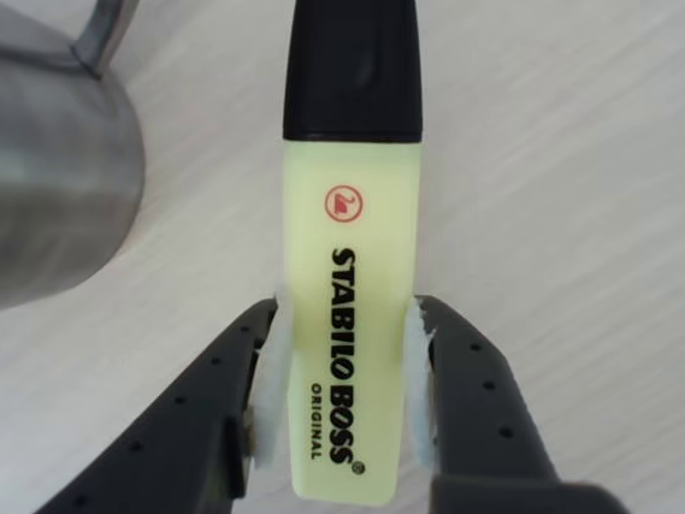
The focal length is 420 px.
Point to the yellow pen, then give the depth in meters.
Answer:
(350, 204), 0.113 meters

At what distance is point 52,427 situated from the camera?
0.176 meters

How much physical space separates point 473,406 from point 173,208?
4.95 inches

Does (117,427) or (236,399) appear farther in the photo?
(117,427)

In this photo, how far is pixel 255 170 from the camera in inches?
6.04

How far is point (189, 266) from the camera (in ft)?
0.528

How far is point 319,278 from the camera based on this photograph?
11.7cm

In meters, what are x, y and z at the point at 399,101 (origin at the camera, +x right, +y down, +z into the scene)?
(0.014, -0.039, 0.110)

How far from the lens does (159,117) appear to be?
0.147m

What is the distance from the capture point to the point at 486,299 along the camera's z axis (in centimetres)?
16.0

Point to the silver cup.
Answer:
(31, 193)

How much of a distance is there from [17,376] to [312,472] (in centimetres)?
13.9

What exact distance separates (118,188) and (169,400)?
9.0cm

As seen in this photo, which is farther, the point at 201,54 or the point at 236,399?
the point at 201,54

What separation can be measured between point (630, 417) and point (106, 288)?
21.3cm

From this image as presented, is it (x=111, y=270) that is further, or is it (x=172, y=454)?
(x=111, y=270)

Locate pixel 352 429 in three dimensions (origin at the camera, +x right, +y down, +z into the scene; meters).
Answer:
(0.003, 0.053, 0.127)

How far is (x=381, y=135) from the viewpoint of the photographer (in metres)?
0.110

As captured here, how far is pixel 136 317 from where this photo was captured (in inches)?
6.49
